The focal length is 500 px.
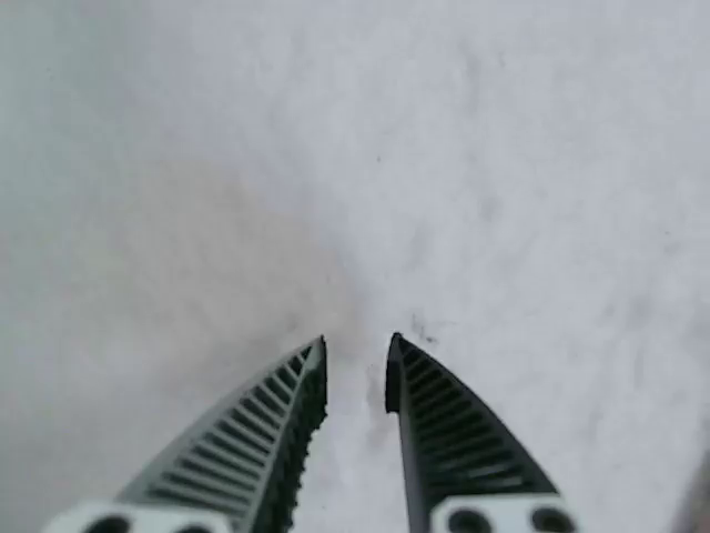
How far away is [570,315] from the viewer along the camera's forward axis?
13.7cm

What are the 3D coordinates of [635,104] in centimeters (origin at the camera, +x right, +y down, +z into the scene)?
(7.5, -4.4, 13.4)

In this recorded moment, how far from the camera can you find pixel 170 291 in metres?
0.133

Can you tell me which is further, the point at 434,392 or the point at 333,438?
the point at 333,438

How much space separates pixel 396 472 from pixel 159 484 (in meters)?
0.075

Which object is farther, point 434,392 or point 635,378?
point 635,378

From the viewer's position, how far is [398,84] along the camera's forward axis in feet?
0.433

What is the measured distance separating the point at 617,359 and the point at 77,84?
161 mm

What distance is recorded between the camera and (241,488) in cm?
8.2

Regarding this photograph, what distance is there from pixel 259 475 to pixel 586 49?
0.426ft

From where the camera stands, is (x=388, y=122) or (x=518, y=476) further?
(x=388, y=122)

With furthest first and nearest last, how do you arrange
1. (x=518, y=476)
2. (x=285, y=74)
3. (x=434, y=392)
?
(x=285, y=74) → (x=434, y=392) → (x=518, y=476)

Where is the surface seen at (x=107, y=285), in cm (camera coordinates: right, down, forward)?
(-6.5, 0.5, 13.3)

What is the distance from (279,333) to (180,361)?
0.090 ft

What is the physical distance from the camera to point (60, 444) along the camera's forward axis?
0.443 feet

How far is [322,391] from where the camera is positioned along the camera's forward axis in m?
0.119

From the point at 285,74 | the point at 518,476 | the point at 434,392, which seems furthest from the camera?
the point at 285,74

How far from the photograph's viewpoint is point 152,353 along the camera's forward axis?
13.4 centimetres

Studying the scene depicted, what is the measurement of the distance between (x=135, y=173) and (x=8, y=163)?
0.033 metres

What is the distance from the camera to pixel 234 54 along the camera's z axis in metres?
0.130

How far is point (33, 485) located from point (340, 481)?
0.272ft

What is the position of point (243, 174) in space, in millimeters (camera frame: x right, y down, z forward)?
(-29, -25, 132)

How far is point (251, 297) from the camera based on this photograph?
5.28 inches
